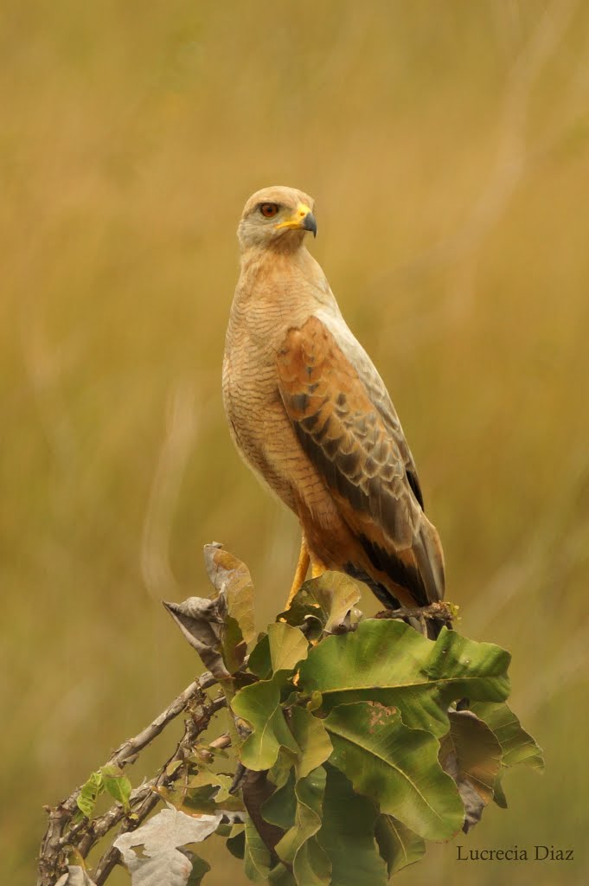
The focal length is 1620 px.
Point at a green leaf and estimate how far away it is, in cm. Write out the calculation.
Location: (405, 670)
Endpoints: (300, 665), (508, 677)
Size in pixels = √((508 - 300)² + (677 - 665)²) = 208 px
Actual size ≈ 17.5 cm
Depth = focal length × actual size / size in pixels = 1620 × 17.5 / 208 = 136.3 cm
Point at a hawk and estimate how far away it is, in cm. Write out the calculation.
Location: (322, 416)
Endpoints: (247, 204), (393, 607)
Size in pixels = √((393 - 247)² + (607 - 204)²) = 429 px
Actual size ≈ 47.1 cm
Depth = focal length × actual size / size in pixels = 1620 × 47.1 / 429 = 177.9 cm
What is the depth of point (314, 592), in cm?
140.7
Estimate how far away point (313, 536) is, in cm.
182.2
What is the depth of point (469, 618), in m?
2.382
